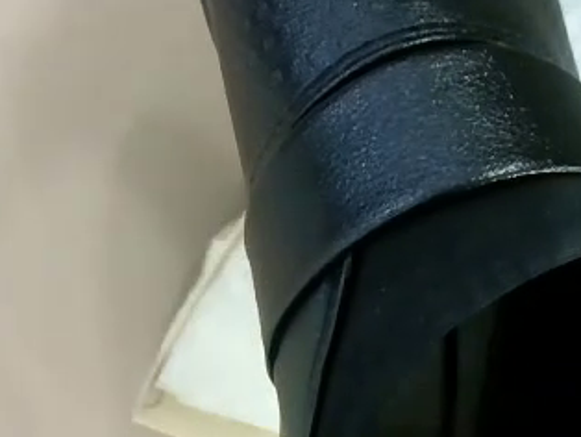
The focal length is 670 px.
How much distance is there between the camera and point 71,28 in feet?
1.24

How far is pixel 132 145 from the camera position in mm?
402

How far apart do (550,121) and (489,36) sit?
1.9 centimetres

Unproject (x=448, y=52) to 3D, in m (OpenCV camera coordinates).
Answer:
(0.024, -0.026, 0.100)

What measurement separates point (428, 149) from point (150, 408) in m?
0.39

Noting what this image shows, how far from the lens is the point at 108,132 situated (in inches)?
15.73

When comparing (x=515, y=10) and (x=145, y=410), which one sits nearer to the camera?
(x=515, y=10)

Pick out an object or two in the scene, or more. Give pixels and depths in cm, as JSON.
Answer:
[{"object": "gripped black shoe", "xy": [398, 139], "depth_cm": 9.4}]

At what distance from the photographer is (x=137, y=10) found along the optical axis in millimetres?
376

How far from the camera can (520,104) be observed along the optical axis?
3.75 inches

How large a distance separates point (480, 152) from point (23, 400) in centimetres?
45.8

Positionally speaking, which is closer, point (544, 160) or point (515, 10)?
point (544, 160)

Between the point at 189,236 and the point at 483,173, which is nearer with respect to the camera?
the point at 483,173

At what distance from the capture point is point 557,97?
0.10 metres

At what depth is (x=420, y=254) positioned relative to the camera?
0.09 m

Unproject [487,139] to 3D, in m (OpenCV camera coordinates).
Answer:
(0.028, -0.011, 0.092)

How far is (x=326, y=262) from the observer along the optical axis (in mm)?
92
